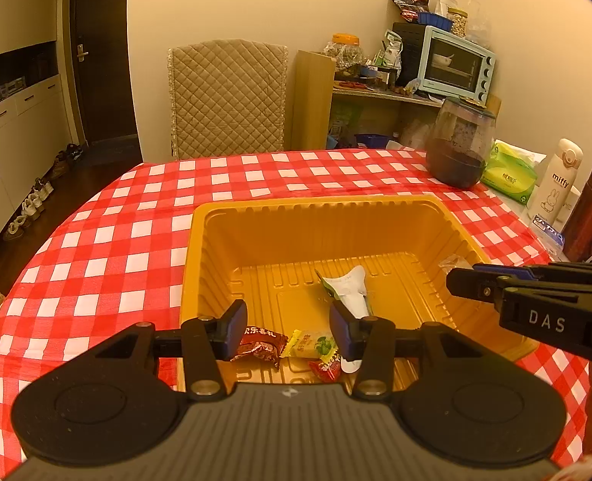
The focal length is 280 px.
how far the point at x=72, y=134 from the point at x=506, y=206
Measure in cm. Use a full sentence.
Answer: The point at x=72, y=134 and the point at x=506, y=206 sit about 332.8 cm from each other.
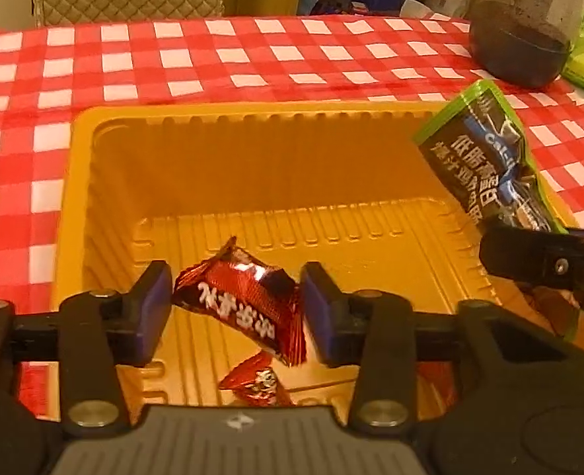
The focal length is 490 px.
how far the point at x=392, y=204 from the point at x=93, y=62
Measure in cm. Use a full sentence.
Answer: The point at x=392, y=204 and the point at x=93, y=62 sit about 29.0 cm from each other.
